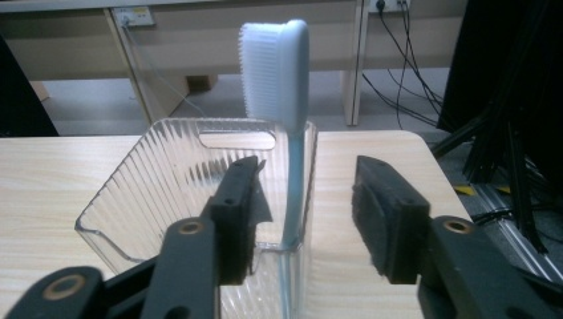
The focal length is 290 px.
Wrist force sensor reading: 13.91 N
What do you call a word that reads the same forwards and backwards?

A palindrome

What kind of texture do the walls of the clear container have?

Its walls have a ribbed texture of narrow parallel lines.

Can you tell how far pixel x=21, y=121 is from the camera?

About 1263 mm.

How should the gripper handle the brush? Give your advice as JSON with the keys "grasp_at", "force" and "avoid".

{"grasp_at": "handle", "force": "gentle", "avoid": "squashing the bristles"}

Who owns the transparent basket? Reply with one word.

Unknown

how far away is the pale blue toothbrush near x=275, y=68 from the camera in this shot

About 88 mm.

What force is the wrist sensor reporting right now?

The wrist sensor is reporting a force of 13.91 N.

